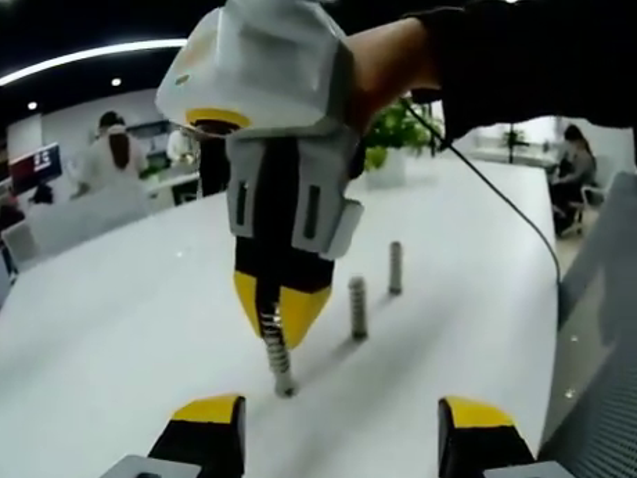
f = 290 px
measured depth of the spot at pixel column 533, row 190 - 80 centimeters
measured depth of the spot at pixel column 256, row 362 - 23 centimeters
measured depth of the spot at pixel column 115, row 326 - 30 centimeters
